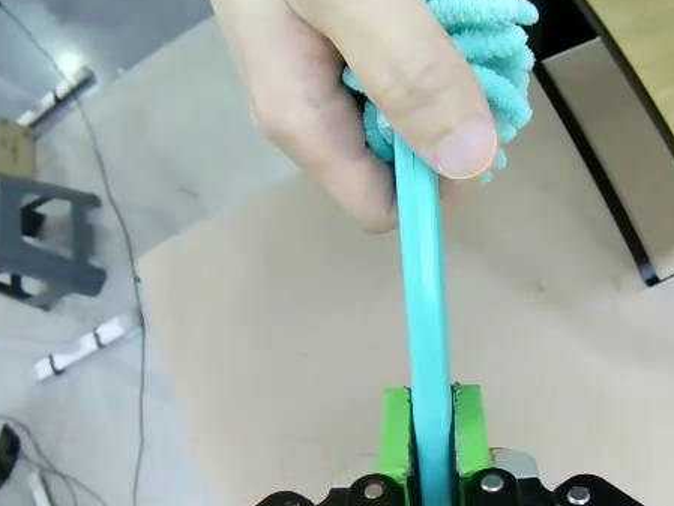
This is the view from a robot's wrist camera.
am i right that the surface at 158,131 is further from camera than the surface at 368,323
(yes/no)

Yes.

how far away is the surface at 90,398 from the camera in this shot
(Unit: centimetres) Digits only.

154.7

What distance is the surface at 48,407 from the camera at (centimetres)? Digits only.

160.1

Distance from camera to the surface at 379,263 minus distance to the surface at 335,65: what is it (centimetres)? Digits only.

29.9

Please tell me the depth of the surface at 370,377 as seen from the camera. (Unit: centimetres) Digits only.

41.1

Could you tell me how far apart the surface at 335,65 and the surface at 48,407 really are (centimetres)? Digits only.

185.0

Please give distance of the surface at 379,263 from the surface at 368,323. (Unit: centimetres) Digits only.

4.7

